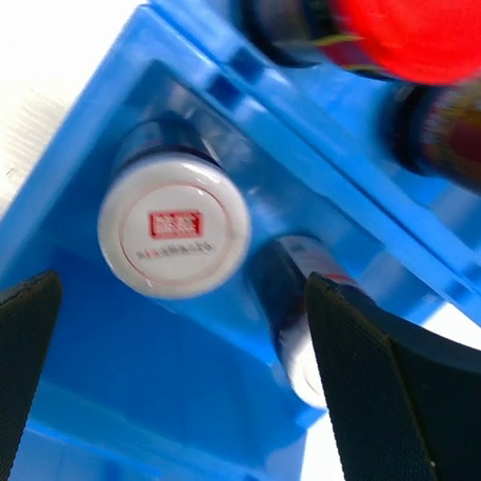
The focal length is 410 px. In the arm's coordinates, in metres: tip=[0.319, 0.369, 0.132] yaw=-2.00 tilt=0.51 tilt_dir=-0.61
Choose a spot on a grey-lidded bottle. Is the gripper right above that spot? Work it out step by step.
Grey-lidded bottle: at (175, 225)
Going straight down, the gripper lands at: (178, 255)
Error right in the image ≈ -0.001 m
Error up in the image ≈ 0.013 m
Image right, in the arm's axes = (cos(yaw), sin(yaw)) = (cos(-2.00), sin(-2.00)) = (-0.416, -0.909)
Image up, in the arm's axes = (-sin(yaw), cos(yaw)) = (0.909, -0.416)
Move = error right × image right + error up × image up = -0.001 × (-0.416, -0.909) + 0.013 × (0.909, -0.416) = (0.012, -0.004) m
Target = tip + move = (0.319, 0.369) + (0.012, -0.004) = (0.331, 0.365) m
Distance to move = √(0.012² + (-0.004)²) = 0.013 m
Lined up (within 0.02 m)? 0.013 < 0.02, so yes
